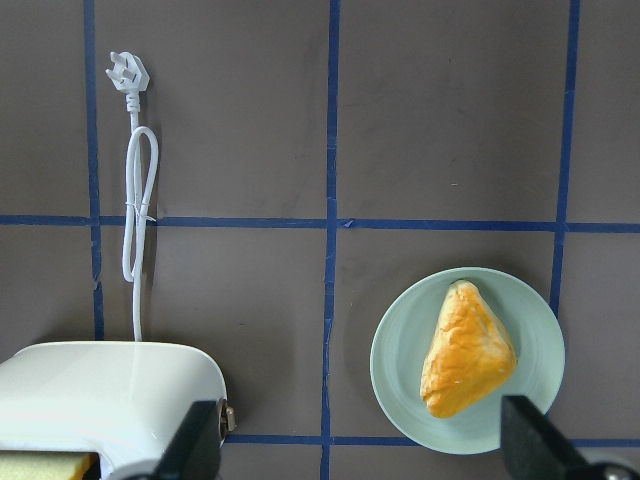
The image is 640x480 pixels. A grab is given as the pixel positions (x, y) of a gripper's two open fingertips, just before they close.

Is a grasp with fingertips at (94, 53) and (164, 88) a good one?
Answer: Yes

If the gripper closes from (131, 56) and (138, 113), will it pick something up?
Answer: No

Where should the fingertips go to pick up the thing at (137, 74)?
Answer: [[110, 93], [158, 73]]

